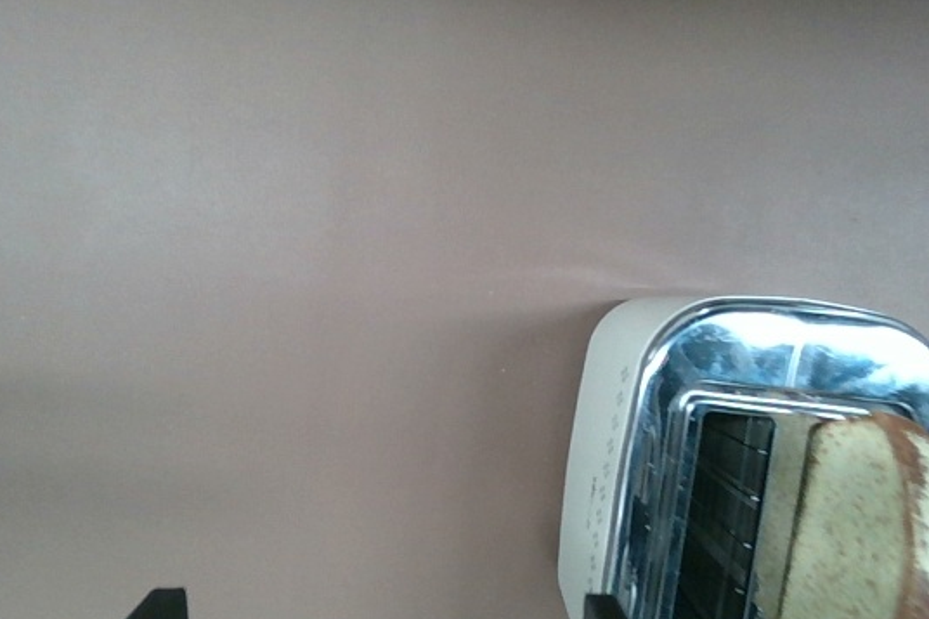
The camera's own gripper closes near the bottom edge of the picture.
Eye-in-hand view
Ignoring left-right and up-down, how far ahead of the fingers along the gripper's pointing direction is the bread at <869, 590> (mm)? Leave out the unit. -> 98
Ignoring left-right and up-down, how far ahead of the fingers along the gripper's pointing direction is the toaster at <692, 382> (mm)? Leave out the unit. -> 160
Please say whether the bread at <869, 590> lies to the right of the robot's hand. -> Yes.
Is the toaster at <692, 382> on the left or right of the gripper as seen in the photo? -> right
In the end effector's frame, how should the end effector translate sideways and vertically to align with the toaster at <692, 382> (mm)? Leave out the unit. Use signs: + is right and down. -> 135, -32
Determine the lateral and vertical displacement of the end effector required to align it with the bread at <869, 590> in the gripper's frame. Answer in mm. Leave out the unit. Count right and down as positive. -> 187, 44
